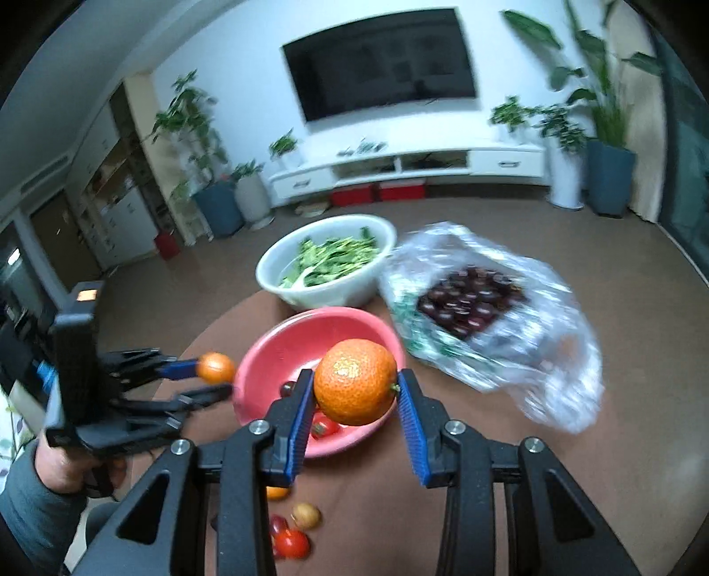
Distance of point <504, 165> from the lens?
A: 1.43 meters
B: 0.31 meters
C: 3.08 meters
D: 0.66 meters
Answer: A
From the camera, how far is point <325, 159>?
A: 0.85 meters
B: 1.88 meters
Answer: B
Check if point <287, 342> is closer to camera than the small brown fruit seen at <306, 515>.
A: No
B: Yes
Answer: A
closest to cam between point <421, 441> and point <291, 102>?
A: point <291, 102>
B: point <421, 441>
Answer: B
